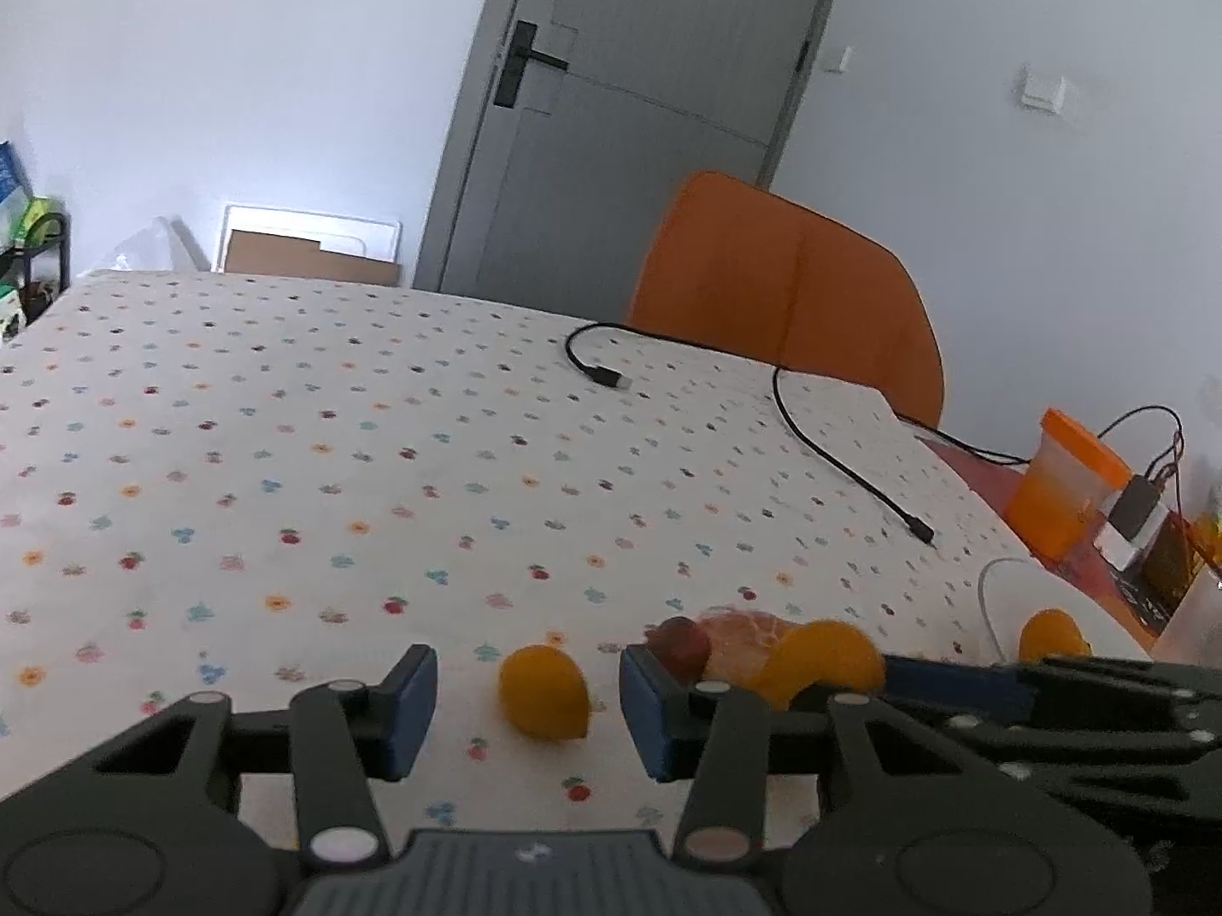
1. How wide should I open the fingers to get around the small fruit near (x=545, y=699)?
25 mm.
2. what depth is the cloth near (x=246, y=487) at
227 mm.
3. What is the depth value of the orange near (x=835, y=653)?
161 mm.
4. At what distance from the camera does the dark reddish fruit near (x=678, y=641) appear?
191 mm.
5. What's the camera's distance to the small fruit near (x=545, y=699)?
168 mm.
